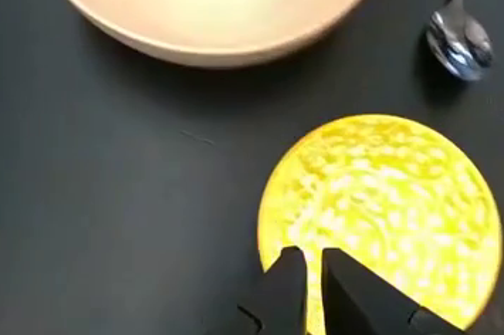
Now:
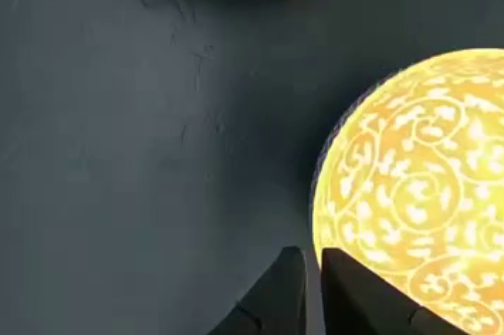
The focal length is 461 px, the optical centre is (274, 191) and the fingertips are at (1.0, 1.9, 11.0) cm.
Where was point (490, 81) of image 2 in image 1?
[394, 150]
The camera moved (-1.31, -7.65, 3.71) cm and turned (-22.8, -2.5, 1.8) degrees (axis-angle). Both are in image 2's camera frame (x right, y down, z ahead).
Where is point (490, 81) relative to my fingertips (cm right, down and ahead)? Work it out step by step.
Same point in image 1: (394, 150)
Lens distortion: small
With the camera's turn undone = (394, 150) rotated by (22.8, 2.5, -1.8) degrees = (428, -60)
Parallax in y = -60 - 81 = -141 px
Pixels from centre = -60 - 191 = -251 px
Depth = (focal length * move down - pixels from centre * move ahead) / parallax = (461 * (-7.65) - (-251) * 3.71) / (-141) = (-3526.65 - (-931.21)) / (-141) = -2595.44 / (-141) = 18.4 cm
Right of the camera = (x - centre x) * depth / focal length = (490 - 274) * 18.4 / 461 = 8.6 cm
Down from the camera = (y - centre y) * depth / focal length = (81 - 191) * 18.4 / 461 = -4.4 cm
Offset = (right, down, depth) - fingertips = (8.6, -4.4, 18.4) - (1.0, 1.9, 11.0) = (7.6, -6.3, 7.4) cm
Would the fingertips close on that exact spot? no
